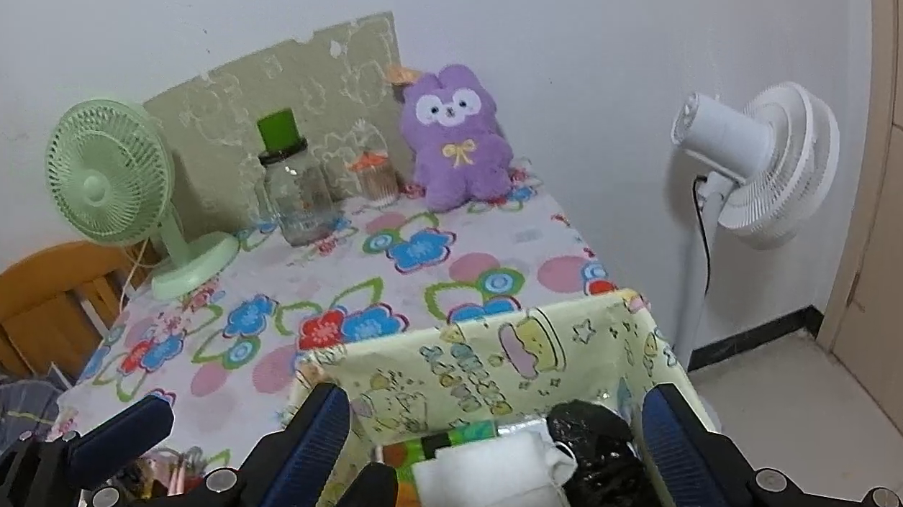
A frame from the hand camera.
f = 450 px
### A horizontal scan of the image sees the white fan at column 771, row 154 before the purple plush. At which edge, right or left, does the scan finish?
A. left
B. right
A. left

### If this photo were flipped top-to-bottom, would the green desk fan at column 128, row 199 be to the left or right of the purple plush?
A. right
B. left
B. left

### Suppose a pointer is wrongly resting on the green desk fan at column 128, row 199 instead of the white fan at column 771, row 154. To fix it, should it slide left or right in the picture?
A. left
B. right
B. right

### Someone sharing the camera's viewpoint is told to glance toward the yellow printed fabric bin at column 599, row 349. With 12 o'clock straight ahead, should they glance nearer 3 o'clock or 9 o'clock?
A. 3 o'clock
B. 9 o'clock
A. 3 o'clock

